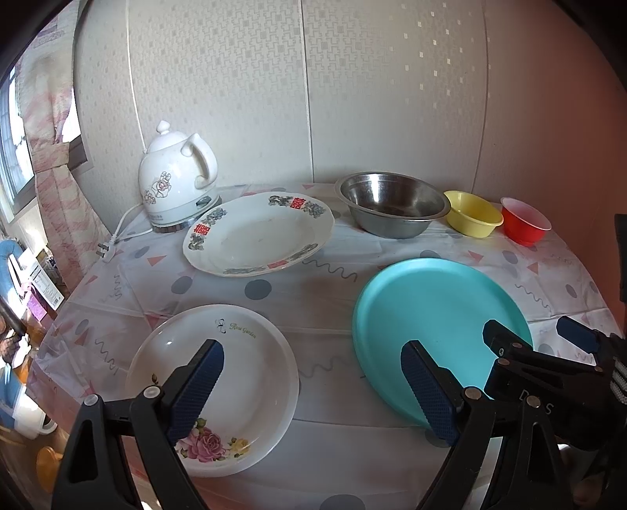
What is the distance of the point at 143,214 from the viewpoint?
448 millimetres

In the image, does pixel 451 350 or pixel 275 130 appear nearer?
pixel 451 350

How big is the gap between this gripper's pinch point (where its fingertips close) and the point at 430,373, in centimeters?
6.9

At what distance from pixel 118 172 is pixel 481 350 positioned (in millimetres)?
810

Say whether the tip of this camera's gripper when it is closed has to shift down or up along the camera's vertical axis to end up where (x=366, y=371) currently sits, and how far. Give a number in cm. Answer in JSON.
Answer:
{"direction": "down", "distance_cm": 4.3}

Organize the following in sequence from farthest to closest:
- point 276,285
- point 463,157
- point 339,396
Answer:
point 463,157, point 276,285, point 339,396

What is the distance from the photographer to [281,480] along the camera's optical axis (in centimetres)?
12.1

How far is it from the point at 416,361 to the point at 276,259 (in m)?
0.230

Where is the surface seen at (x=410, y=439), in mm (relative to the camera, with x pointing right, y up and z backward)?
(74, -123, -137)

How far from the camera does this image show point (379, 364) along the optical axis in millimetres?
188

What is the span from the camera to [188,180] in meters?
0.343

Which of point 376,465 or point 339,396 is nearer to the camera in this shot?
point 376,465

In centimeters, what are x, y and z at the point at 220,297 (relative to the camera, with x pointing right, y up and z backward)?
(-10.2, -2.7, -25.5)

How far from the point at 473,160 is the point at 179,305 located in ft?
2.083

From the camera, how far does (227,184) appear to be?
0.498 metres

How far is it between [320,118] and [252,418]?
19.06 inches

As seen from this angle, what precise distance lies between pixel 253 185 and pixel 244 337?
0.383 metres

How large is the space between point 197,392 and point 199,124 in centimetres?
52.0

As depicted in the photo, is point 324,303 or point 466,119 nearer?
point 324,303

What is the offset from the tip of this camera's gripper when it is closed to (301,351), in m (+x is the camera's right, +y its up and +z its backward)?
(-0.008, -0.033, -0.074)

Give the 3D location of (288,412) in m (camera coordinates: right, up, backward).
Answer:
(-0.016, -0.092, -0.141)

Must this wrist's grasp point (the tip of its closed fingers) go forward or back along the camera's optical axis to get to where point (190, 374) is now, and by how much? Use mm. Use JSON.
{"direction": "back", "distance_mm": 51}

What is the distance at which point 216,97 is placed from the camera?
1.181 ft

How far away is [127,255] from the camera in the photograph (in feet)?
1.092

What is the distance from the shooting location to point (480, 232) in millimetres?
306

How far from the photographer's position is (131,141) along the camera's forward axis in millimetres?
397

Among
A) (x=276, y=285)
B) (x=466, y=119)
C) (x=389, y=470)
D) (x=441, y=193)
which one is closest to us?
(x=389, y=470)
